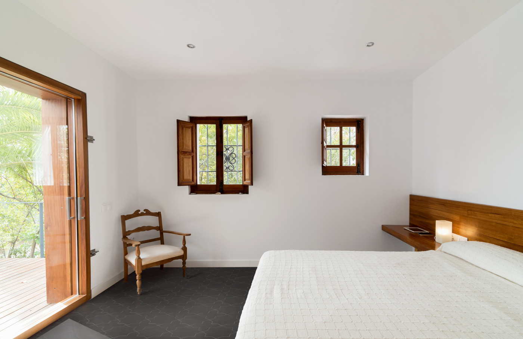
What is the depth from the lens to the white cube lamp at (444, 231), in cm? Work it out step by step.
Edges: (442, 220), (442, 243)
Real size parallel to the image plane ≈ 26.1 cm
Apparent size = 243 − 220 = 23 px
Focal length ≈ 250 px
Distance from the camera = focal length × real size / apparent size = 250 × 26.1 / 23 = 283.7 cm
